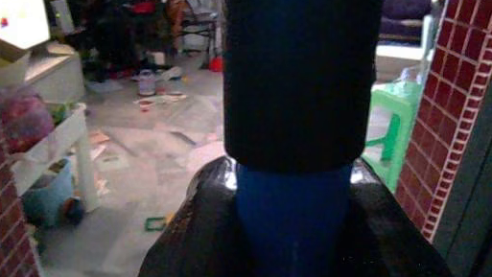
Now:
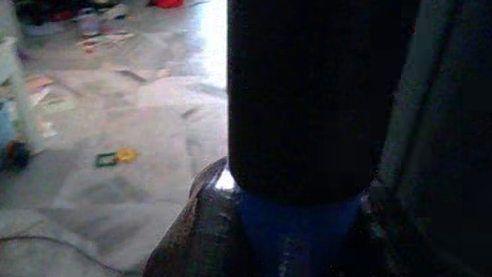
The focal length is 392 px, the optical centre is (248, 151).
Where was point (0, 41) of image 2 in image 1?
[73, 107]
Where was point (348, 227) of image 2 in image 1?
on the gripper
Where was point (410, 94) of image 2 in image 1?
[485, 199]
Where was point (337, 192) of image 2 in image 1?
on the gripper
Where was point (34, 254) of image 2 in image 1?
out of view
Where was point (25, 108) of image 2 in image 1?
[86, 169]
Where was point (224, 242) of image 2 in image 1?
on the gripper
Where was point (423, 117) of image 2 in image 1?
out of view
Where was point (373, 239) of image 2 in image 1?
on the gripper
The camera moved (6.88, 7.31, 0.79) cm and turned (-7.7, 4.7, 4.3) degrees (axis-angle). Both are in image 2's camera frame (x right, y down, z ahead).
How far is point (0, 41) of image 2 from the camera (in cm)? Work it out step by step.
Match in image 1: (73, 107)
Lens distortion: small
Without the rotation = (73, 107) rotated by (7.7, -4.7, -4.3) degrees = (23, 65)
Disparity in y = 65 - 41 = 24 px
Pixels from centre = 65 - 151 = -86 px
Depth = (focal length × move down - pixels from centre × move ahead) / disparity = (392 × 7.31 - (-86) × 0.79) / 24 = (2865.52 - (-67.94)) / 24 = 2933.46 / 24 = 122.2 cm
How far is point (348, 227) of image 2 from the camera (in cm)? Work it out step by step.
Match in image 1: it moves with the camera, so can't triangulate
Estimated depth ≈ 6.7 cm
